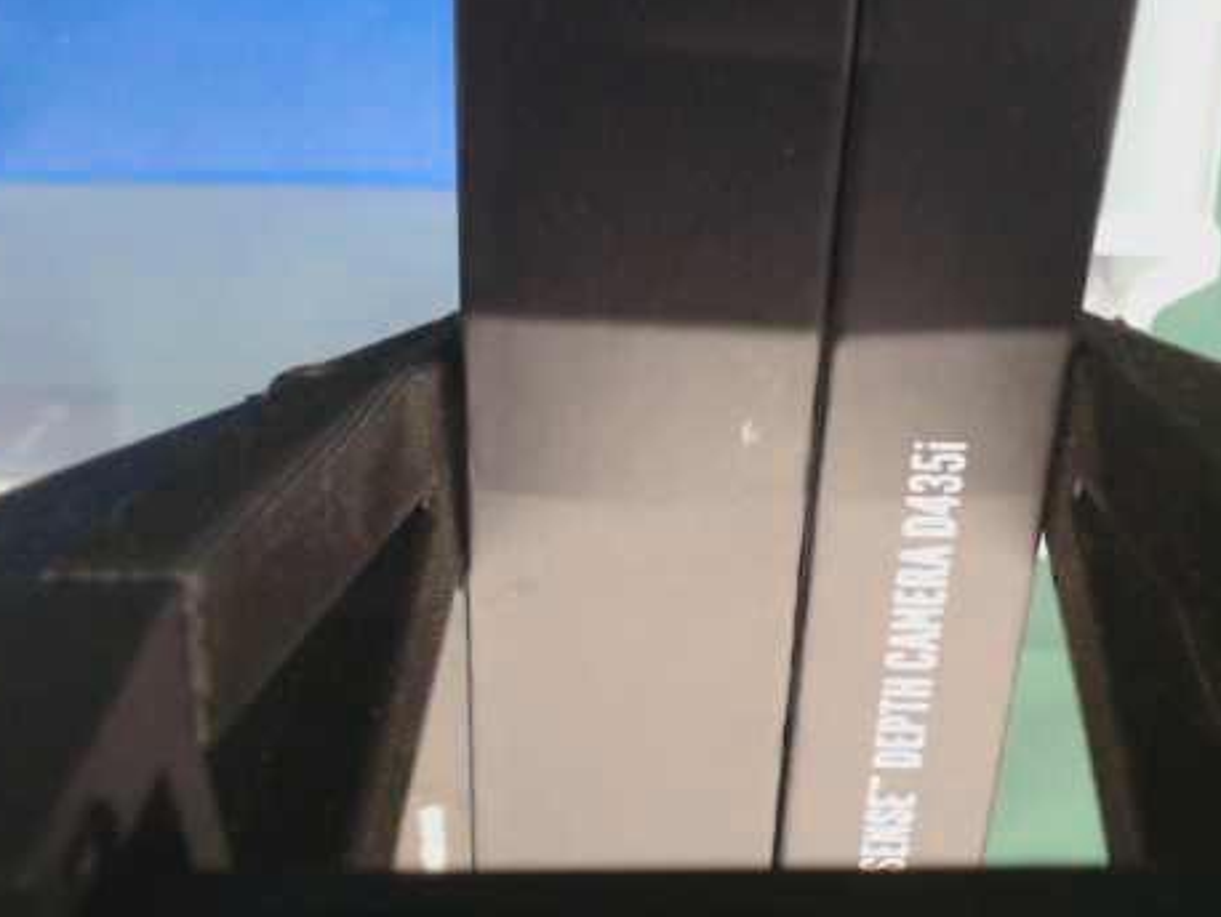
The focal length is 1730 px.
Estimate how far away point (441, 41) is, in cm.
40.6
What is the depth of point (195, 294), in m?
0.447
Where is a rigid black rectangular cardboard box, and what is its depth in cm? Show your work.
Position in the image: (801, 171)
Opposite edges: (462, 253), (1089, 253)
Apparent size = 1089 - 462 = 627 px
True size: about 5.1 cm
Distance from the camera = focal length * true size / apparent size = 1730 * 5.1 / 627 = 14.1 cm
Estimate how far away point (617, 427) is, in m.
0.148
